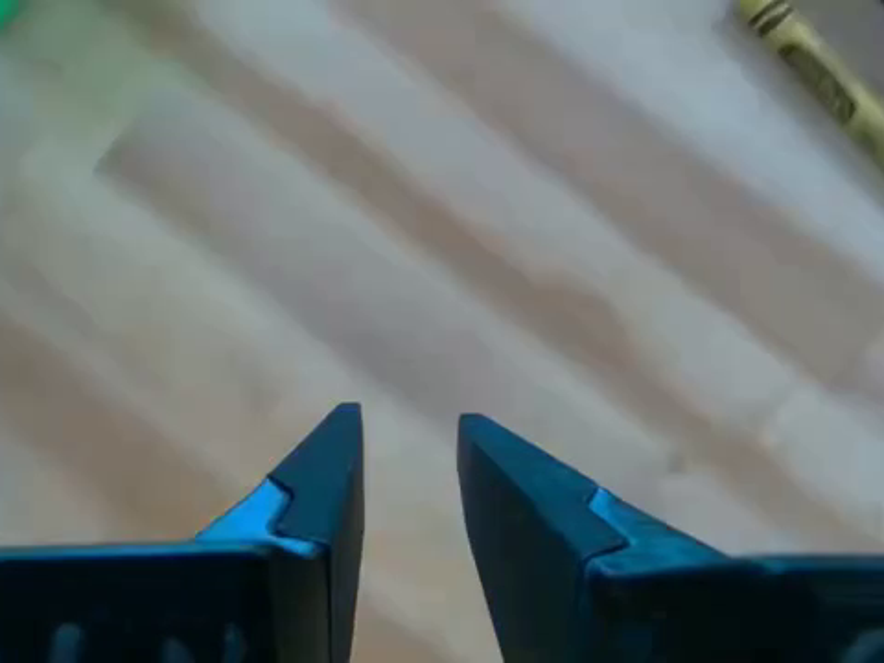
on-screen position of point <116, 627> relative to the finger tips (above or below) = Below
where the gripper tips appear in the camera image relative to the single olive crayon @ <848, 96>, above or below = Below
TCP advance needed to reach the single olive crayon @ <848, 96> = 95 mm
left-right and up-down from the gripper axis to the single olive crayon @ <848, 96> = Right by 133 mm; up by 60 mm
